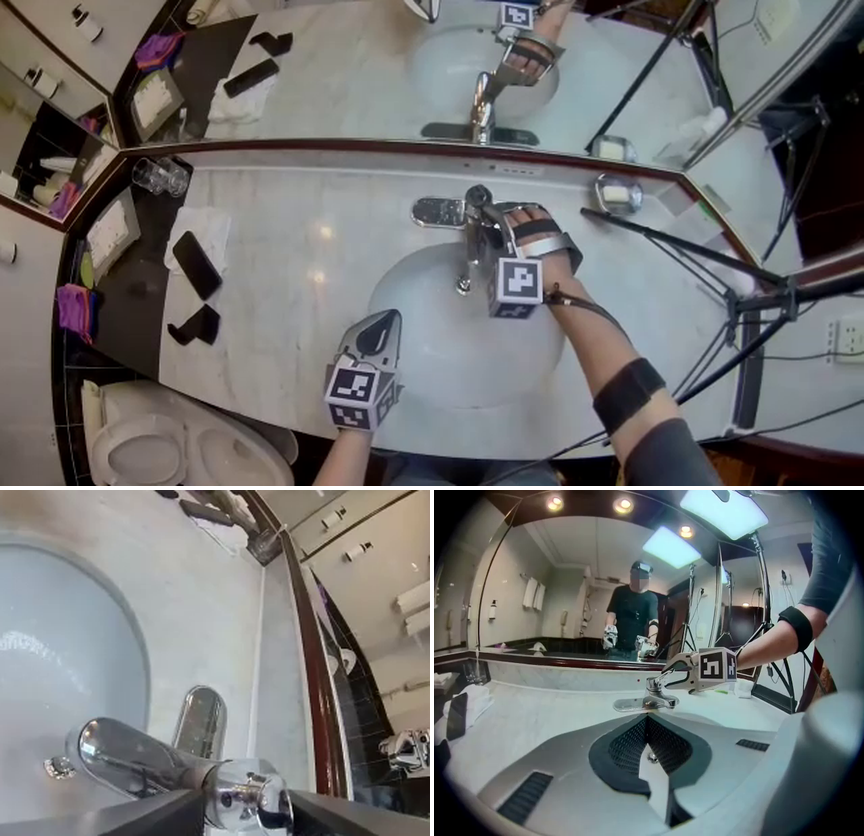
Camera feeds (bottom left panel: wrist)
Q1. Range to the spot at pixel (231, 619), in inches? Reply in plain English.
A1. 16.0 inches.

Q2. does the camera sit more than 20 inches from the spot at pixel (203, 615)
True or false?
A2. false

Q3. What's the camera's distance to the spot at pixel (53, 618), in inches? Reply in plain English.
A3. 8.9 inches, roughly.

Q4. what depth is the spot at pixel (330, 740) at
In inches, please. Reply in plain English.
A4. Estimated at 7.5 inches.

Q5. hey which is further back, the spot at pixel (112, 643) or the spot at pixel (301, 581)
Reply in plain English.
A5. The spot at pixel (301, 581) is the more distant one.

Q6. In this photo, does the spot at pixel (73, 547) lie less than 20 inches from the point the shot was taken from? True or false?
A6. true

